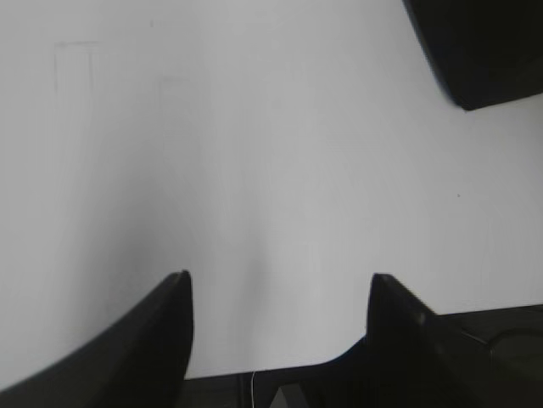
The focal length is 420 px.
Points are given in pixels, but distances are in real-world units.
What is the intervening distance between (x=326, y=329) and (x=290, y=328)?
2.5 cm

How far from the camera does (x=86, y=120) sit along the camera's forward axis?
0.313 m

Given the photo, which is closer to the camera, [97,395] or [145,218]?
[97,395]

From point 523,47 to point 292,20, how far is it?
168 mm

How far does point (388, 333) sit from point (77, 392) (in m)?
0.067

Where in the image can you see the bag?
(484, 47)

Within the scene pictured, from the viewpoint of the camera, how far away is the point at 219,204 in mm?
305

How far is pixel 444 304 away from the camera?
29.6cm

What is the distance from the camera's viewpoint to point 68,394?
64mm

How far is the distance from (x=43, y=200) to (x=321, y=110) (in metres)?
0.213

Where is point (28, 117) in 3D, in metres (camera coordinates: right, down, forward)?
(-0.182, -0.055, 0.311)

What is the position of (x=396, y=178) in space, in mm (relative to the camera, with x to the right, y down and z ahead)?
(92, -11, 314)

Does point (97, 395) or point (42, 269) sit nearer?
point (97, 395)

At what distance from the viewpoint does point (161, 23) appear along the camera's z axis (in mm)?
330

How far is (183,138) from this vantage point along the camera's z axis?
1.028 feet

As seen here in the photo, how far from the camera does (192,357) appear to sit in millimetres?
284

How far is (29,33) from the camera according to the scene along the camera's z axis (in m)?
0.323
